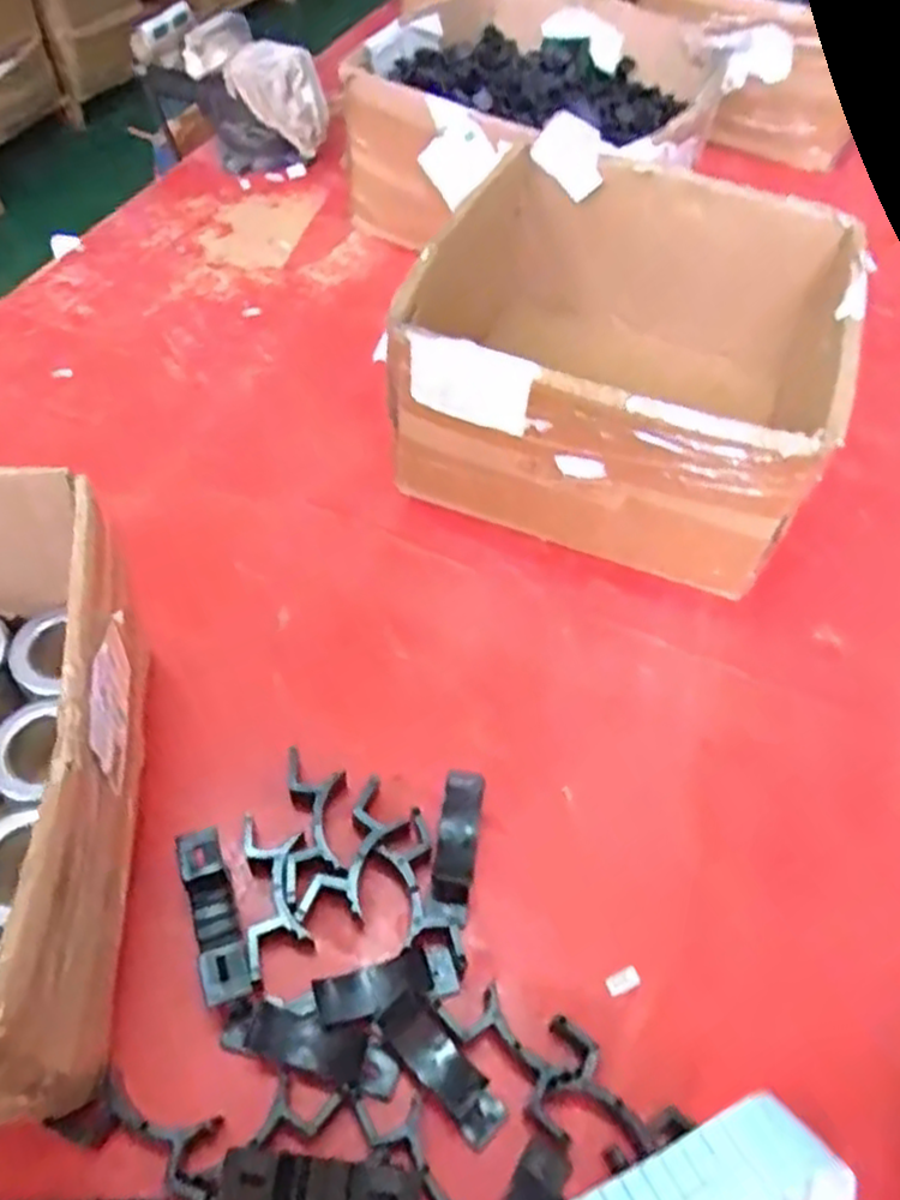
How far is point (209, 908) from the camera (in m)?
0.487
